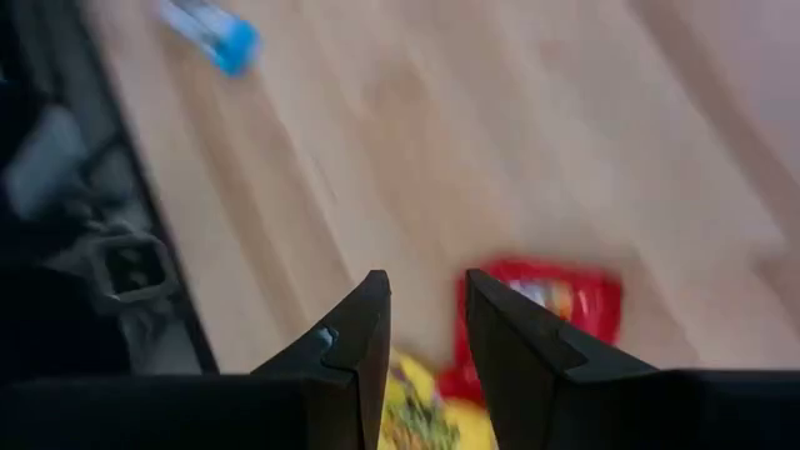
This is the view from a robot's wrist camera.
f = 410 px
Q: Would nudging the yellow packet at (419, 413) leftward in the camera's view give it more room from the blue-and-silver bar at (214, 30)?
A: no
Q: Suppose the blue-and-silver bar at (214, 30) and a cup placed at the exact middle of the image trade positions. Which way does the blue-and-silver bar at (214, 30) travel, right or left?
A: right
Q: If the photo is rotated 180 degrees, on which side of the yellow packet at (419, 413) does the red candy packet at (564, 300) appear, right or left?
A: left
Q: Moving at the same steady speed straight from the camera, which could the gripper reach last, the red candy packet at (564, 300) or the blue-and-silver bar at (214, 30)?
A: the blue-and-silver bar
